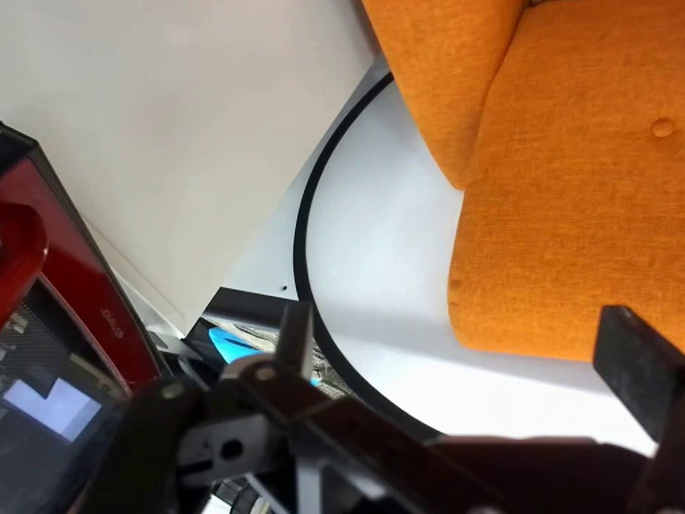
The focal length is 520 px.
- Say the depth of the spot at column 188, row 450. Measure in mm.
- 100 millimeters
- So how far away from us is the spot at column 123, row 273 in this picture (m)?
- 0.567 meters
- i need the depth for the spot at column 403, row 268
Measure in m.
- 0.781 meters
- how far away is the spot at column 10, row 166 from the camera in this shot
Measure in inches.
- 11.4 inches
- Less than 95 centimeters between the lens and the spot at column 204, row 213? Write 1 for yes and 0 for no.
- 1
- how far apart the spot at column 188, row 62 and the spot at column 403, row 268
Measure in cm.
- 40.3 centimeters
